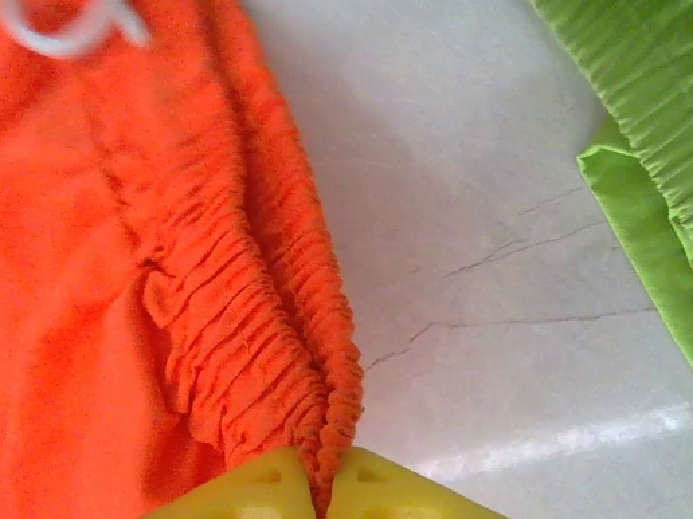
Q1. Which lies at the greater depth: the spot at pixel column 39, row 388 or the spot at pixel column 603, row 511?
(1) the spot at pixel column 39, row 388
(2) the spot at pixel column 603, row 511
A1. 1

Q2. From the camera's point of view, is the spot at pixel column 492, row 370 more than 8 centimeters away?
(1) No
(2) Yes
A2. 2

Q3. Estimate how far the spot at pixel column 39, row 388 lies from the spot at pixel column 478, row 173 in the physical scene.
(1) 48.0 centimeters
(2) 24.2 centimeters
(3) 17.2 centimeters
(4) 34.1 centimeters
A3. 3

